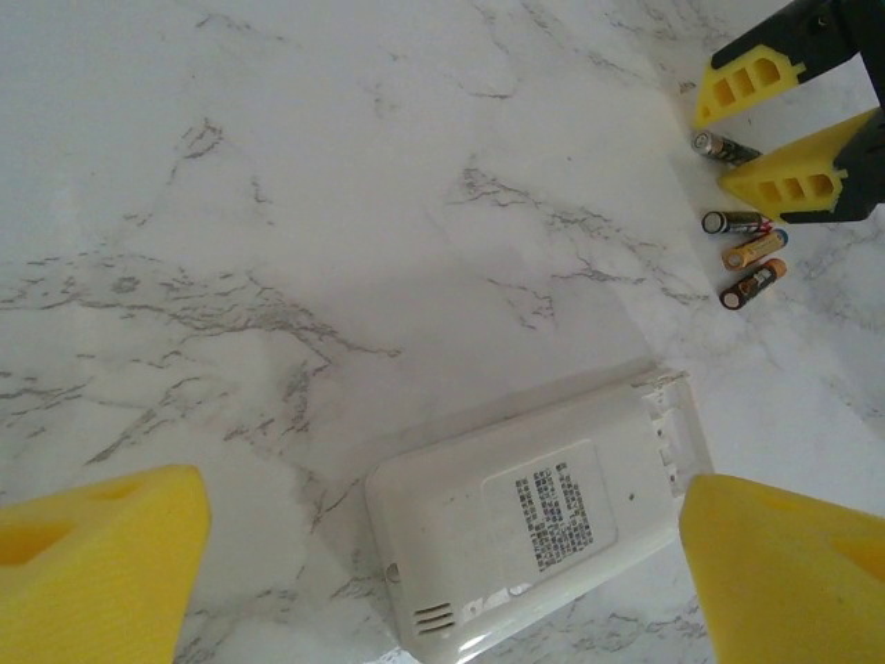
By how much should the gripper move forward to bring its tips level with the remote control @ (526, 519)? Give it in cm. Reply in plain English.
Moving straight along its axis, the tool tip reaches the level of the remote control @ (526, 519) after 3.5 centimeters.
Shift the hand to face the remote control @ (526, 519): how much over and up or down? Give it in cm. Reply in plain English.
Relative to where the gripper currently aims, the remote control @ (526, 519) lies 2.2 centimeters right and 4.5 centimeters down.
